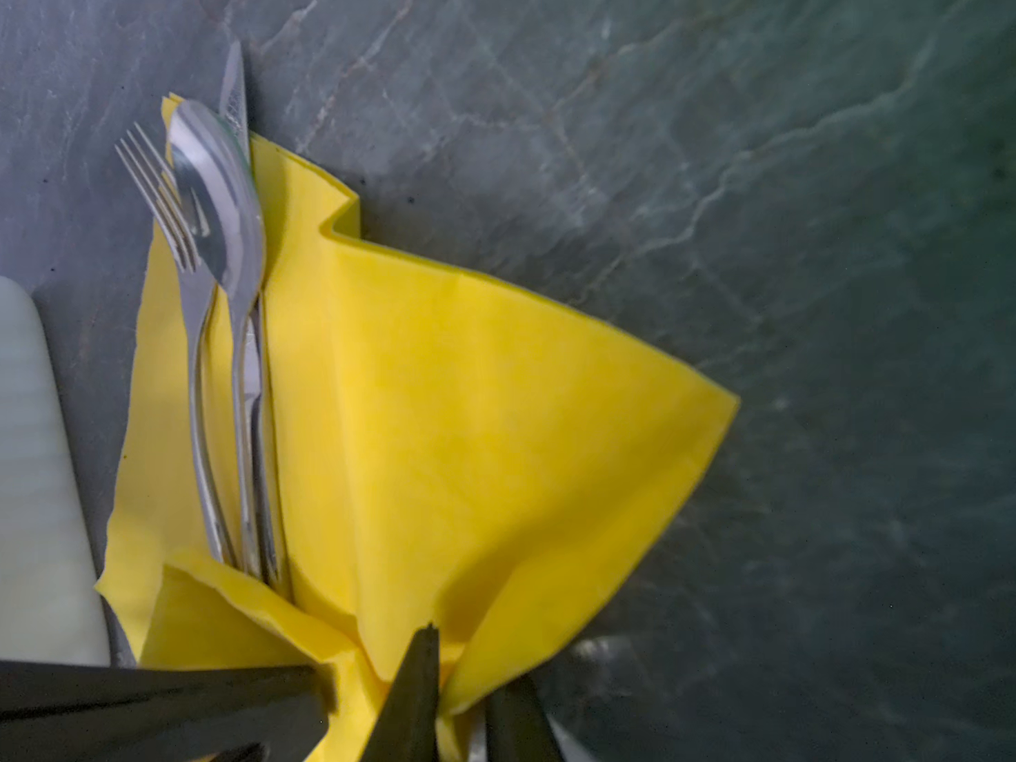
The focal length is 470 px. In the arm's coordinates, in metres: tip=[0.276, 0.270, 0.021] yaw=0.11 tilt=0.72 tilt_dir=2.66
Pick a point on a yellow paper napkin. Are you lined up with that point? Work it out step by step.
Yellow paper napkin: at (472, 418)
Where the gripper would land, going straight down: (455, 654)
Offset right in the image ≈ 0.003 m
Offset up in the image ≈ 0.045 m
Image right, in the arm's axes = (cos(yaw), sin(yaw)) = (cos(0.11), sin(0.11)) = (0.994, 0.110)
Image up, in the arm's axes = (-sin(yaw), cos(yaw)) = (-0.110, 0.994)
Move = offset right × image right + offset up × image up = 0.003 × (0.994, 0.110) + 0.045 × (-0.110, 0.994) = (-0.002, 0.045) m
Goal = tip + move = (0.276, 0.270) + (-0.002, 0.045) = (0.274, 0.315) m
Length of the move = √((-0.002)² + 0.045²) = 0.045 m
Lined up (within 0.02 m)? 0.045 ≥ 0.02, so no
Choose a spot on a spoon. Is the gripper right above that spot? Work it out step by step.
Spoon: at (221, 190)
Where the gripper would land, going straight down: (455, 654)
Offset right in the image ≈ -0.063 m
Offset up in the image ≈ 0.093 m
Image right, in the arm's axes = (cos(yaw), sin(yaw)) = (cos(0.11), sin(0.11)) = (0.994, 0.110)
Image up, in the arm's axes = (-sin(yaw), cos(yaw)) = (-0.110, 0.994)
Move = offset right × image right + offset up × image up = -0.063 × (0.994, 0.110) + 0.093 × (-0.110, 0.994) = (-0.073, 0.086) m
Goal = tip + move = (0.276, 0.270) + (-0.073, 0.086) = (0.203, 0.356) m
Length of the move = √((-0.073)² + 0.086²) = 0.113 m
Lined up (within 0.02 m)? 0.113 ≥ 0.02, so no
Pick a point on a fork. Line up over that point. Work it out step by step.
Fork: at (196, 311)
Where the gripper would land, going straight down: (455, 654)
Offset right in the image ≈ -0.102 m
Offset up in the image ≈ 0.069 m
Image right, in the arm's axes = (cos(yaw), sin(yaw)) = (cos(0.11), sin(0.11)) = (0.994, 0.110)
Image up, in the arm's axes = (-sin(yaw), cos(yaw)) = (-0.110, 0.994)
Move = offset right × image right + offset up × image up = -0.102 × (0.994, 0.110) + 0.069 × (-0.110, 0.994) = (-0.109, 0.057) m
Goal = tip + move = (0.276, 0.270) + (-0.109, 0.057) = (0.167, 0.327) m
Length of the move = √((-0.109)² + 0.057²) = 0.123 m
Lined up already (within 0.02 m)? 0.123 ≥ 0.02, so no
